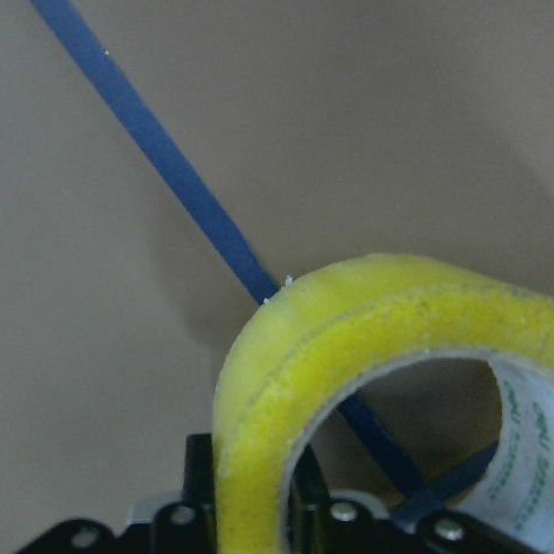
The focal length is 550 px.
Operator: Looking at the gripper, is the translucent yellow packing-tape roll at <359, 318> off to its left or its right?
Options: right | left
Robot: right
